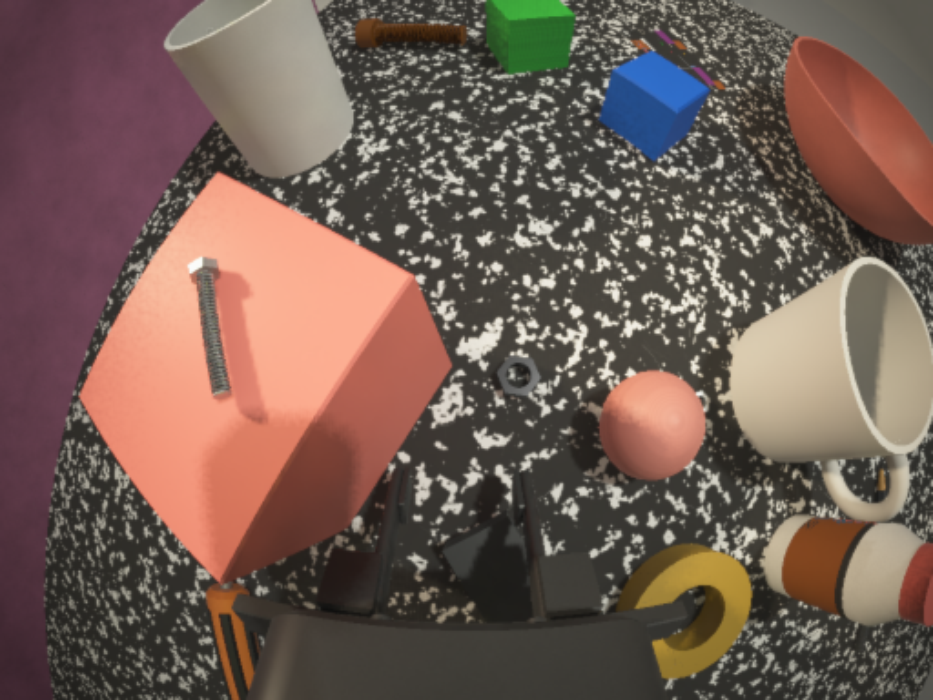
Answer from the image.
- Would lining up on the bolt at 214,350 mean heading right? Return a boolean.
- False
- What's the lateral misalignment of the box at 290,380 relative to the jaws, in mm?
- Maybe 36 mm to the left.
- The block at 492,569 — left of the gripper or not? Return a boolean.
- False
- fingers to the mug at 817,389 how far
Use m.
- The mug at 817,389 is 0.136 m away.
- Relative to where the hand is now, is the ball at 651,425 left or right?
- The ball at 651,425? right.
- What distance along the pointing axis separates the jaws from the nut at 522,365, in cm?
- Still 4.4 cm.
